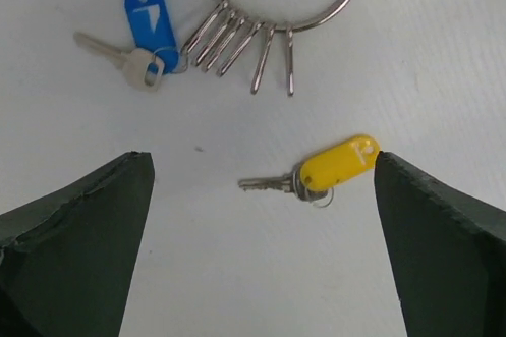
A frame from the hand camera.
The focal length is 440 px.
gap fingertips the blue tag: 13.4 centimeters.
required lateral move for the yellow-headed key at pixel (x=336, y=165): Right.
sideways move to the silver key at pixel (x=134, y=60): Left: 7.3 centimeters.
